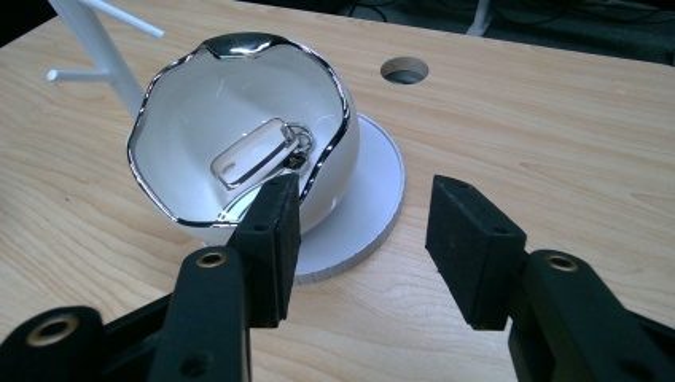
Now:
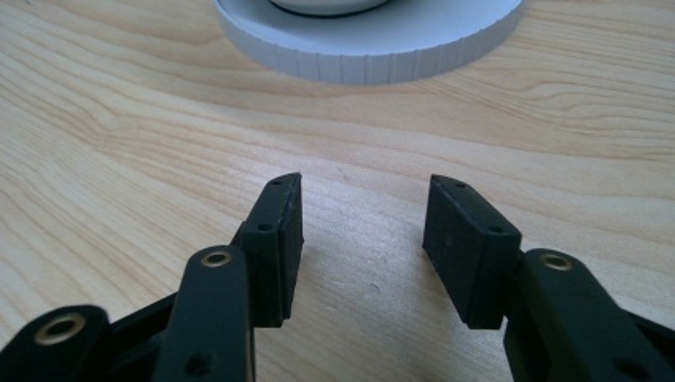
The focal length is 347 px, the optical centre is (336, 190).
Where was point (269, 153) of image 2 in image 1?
hidden
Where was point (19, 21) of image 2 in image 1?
[62, 217]
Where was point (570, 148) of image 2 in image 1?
[404, 341]
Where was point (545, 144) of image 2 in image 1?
[389, 337]
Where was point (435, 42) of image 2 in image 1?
[325, 263]
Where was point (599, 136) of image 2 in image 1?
[424, 331]
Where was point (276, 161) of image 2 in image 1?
hidden
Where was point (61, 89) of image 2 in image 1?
[90, 283]
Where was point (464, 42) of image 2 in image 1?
[345, 261]
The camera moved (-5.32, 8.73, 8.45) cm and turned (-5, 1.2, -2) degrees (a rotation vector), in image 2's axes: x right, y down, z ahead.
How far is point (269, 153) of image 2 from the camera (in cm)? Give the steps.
Match in image 1: hidden, so can't triangulate
Depth ≈ 13.5 cm
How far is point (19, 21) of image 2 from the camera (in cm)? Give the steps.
Match in image 1: (62, 217)
Lens distortion: small
Corrected for the turn = (62, 217) rotated by (5, -1.2, 2) degrees = (50, 177)
Parallax in y = 177 - 21 = 156 px
Pixels from centre = 177 - 190 = -13 px
Depth = (focal length * move down - pixels from centre * move ahead) / parallax = (347 * 8.73 - (-13) * 8.45) / 156 = (3029.31 - (-109.85)) / 156 = 3139.16 / 156 = 20.1 cm
